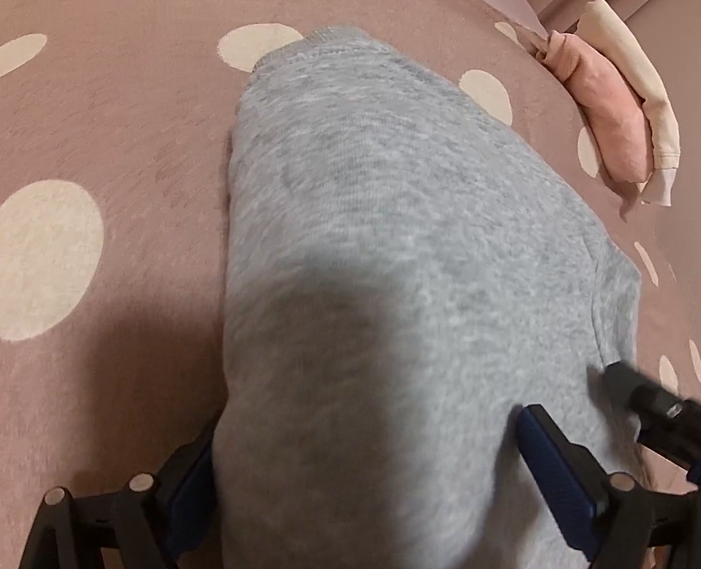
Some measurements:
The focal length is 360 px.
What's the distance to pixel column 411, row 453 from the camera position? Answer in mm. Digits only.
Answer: 66
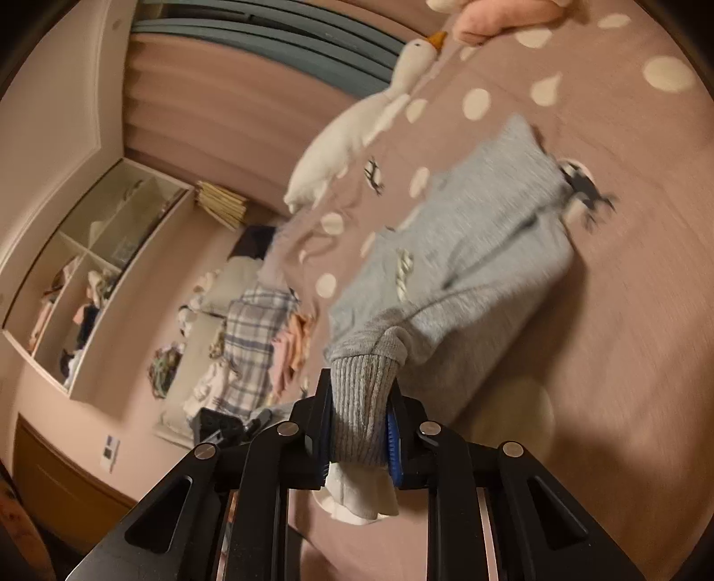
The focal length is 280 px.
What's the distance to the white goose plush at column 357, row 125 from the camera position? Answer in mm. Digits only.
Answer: 726
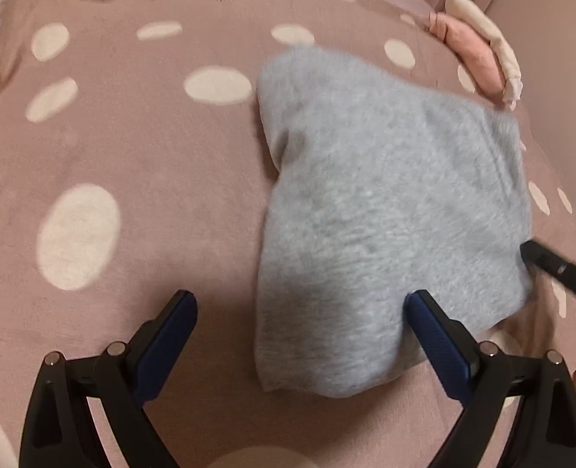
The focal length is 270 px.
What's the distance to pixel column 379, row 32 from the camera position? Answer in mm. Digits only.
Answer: 360
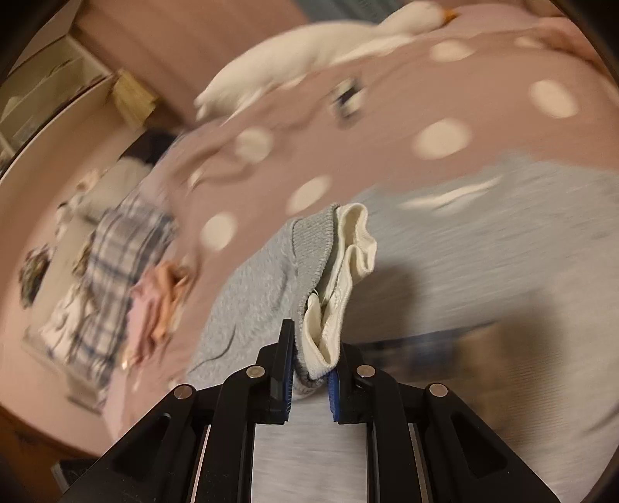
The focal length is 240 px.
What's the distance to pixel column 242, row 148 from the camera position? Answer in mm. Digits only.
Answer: 420
